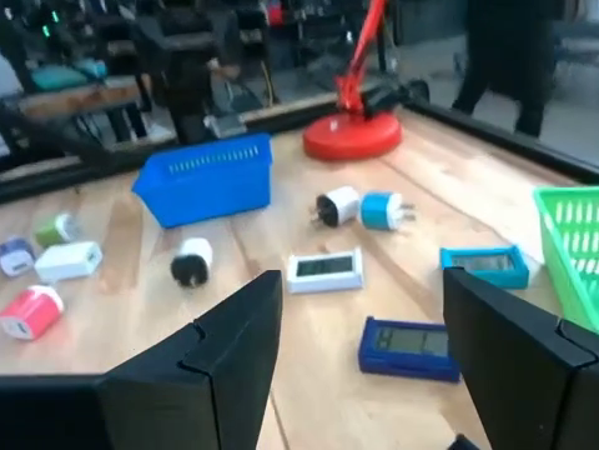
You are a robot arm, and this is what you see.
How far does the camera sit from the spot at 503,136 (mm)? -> Approx. 500 mm
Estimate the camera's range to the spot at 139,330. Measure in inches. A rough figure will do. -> Approx. 13 in
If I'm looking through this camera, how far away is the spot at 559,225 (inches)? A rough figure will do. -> Approx. 12 in
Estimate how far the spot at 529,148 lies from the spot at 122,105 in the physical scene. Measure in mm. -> Approx. 1463 mm
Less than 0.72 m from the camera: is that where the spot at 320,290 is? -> Yes
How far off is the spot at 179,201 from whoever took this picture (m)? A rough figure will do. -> Approx. 0.46 m
